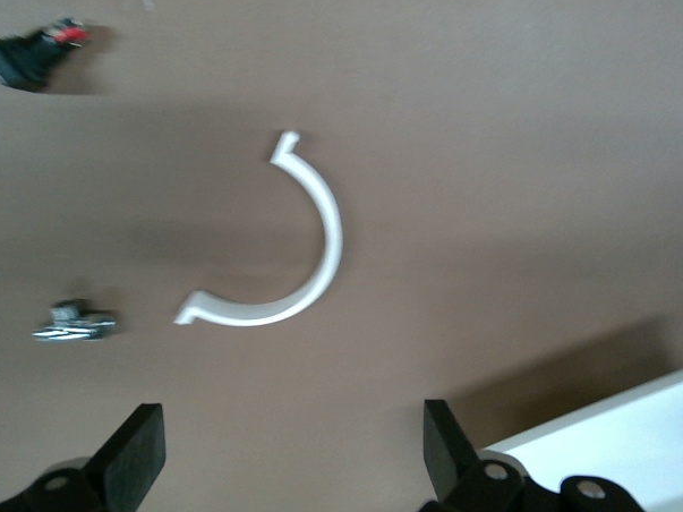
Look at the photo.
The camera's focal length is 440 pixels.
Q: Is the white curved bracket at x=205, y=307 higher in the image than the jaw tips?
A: yes
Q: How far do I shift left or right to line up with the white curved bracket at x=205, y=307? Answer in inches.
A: left by 3.7 in
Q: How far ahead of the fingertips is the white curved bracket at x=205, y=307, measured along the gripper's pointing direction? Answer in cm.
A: 22.5 cm
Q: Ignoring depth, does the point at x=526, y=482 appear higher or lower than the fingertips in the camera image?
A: lower
